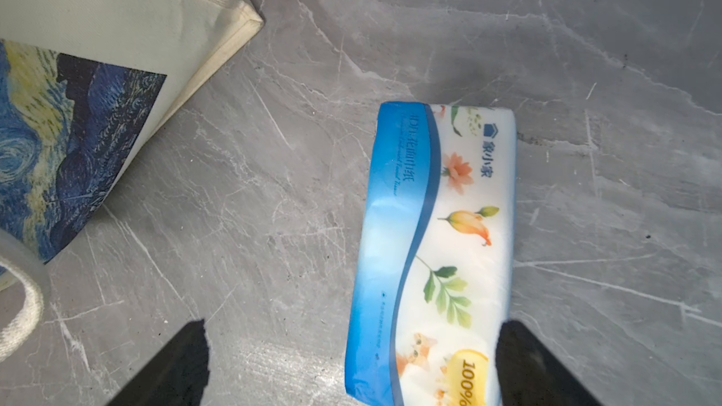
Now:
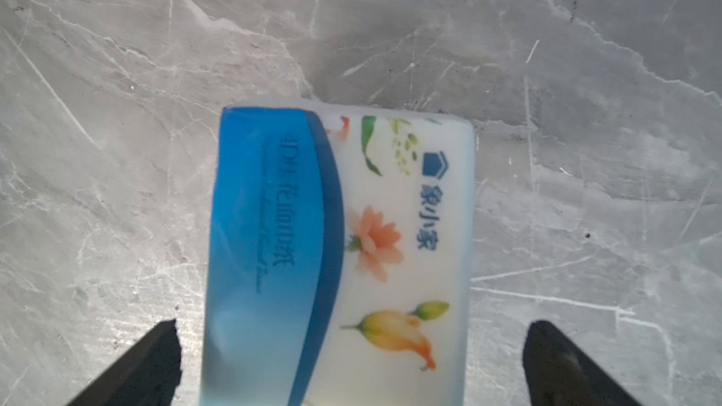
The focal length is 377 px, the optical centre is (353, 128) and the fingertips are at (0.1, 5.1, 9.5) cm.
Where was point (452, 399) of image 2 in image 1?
[501, 267]
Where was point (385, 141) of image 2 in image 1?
[464, 118]
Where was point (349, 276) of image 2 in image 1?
[443, 190]
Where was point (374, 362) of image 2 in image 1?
[455, 239]
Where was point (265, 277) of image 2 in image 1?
[398, 186]
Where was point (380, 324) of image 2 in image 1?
[459, 218]
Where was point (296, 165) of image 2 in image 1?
[417, 129]
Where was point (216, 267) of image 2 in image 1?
[373, 181]
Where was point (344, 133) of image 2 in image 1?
[442, 113]
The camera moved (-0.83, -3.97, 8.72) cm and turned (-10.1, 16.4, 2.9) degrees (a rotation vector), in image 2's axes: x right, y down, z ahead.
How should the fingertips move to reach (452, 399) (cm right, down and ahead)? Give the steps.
In image 1: (501, 267)
Lens distortion: small
Corrected for the turn = (501, 267) rotated by (10.1, -16.4, -2.9) degrees = (387, 184)
Disparity in y = 184 - 399 = -215 px
Pixels from centre = 184 - 128 = 56 px
Depth = (focal length · move down - pixels from centre · move ahead) / disparity = (377 · (-3.97) - 56 · 8.72) / (-215) = (-1496.69 - 488.32) / (-215) = -1985.01 / (-215) = 9.2 cm
Right of the camera ≈ 2.4 cm
Down from the camera ≈ 6.2 cm
Offset = (right, down, depth) - fingertips = (2.4, 6.2, 9.2) - (0.1, 5.1, 9.5) = (2.3, 1.1, -0.3) cm
Would the fingertips close on that exact spot? maybe
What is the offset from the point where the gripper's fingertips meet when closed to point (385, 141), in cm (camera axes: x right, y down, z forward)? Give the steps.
In image 1: (464, 118)
Lens distortion: small
Corrected for the turn = (464, 118) rotated by (10.1, -16.4, -2.9) degrees = (352, 49)
Disparity in y = 49 - 141 = -92 px
Pixels from centre = 49 - 128 = -79 px
Depth = (focal length · move down - pixels from centre · move ahead) / disparity = (377 · (-3.97) - (-79) · 8.72) / (-92) = (-1496.69 - (-688.88)) / (-92) = -807.81 / (-92) = 8.8 cm
Right of the camera = (x - centre x) · depth / focal length = (385 - 353) · 8.8 / 377 = 0.7 cm
Down from the camera = (y - centre y) · depth / focal length = (141 - 128) · 8.8 / 377 = 0.3 cm
Offset = (right, down, depth) - fingertips = (0.7, 0.3, 8.8) - (0.1, 5.1, 9.5) = (0.6, -4.8, -0.7) cm
Would the fingertips close on that exact spot? no
